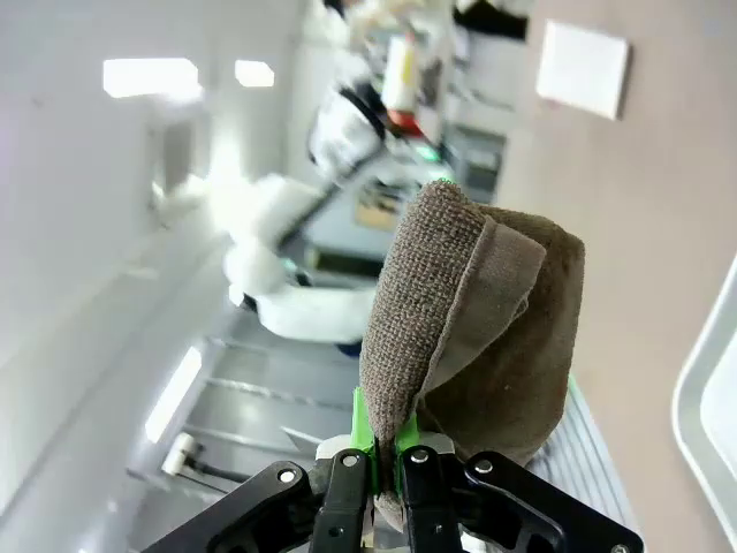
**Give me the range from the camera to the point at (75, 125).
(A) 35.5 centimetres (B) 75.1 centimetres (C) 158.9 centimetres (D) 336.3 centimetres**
C

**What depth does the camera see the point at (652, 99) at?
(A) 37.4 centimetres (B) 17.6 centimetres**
A

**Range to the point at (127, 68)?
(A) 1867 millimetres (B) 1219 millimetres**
A

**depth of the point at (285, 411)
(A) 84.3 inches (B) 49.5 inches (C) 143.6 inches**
C

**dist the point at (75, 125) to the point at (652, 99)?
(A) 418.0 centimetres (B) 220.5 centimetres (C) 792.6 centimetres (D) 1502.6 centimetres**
B

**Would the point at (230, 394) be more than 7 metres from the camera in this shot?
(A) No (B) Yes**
A

